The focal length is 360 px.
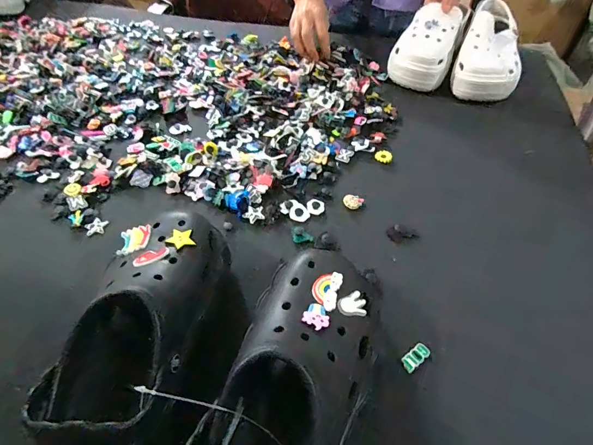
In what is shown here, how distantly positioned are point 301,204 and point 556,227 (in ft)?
1.060

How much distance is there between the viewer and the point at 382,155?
0.546 m

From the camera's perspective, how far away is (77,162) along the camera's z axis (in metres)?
0.537

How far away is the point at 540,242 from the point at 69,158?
2.150 ft

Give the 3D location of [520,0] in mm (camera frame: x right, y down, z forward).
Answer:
(1244, -1232, 2012)

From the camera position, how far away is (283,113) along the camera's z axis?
60.7cm

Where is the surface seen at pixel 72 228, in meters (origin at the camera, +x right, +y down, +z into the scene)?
(-0.283, 0.007, 0.457)

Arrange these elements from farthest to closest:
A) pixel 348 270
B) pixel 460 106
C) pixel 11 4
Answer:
pixel 11 4, pixel 460 106, pixel 348 270

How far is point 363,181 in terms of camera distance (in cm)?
51.9

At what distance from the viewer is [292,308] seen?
29.5 cm

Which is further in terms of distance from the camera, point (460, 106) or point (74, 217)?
point (460, 106)

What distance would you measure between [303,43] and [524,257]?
0.531m

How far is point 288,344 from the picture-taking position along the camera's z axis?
10.46 inches

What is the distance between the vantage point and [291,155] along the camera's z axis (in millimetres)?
526

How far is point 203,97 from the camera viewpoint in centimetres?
64.9

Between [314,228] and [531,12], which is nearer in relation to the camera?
[314,228]

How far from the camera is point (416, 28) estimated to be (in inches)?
26.45

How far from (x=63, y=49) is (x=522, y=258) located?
92.4 centimetres

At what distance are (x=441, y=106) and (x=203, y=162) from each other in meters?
0.424

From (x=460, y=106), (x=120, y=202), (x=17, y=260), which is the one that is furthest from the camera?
(x=460, y=106)

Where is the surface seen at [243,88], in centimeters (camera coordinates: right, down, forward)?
(-9.7, -24.3, 65.8)

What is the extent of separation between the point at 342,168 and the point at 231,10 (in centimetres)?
123.0

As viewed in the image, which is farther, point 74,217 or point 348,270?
point 74,217
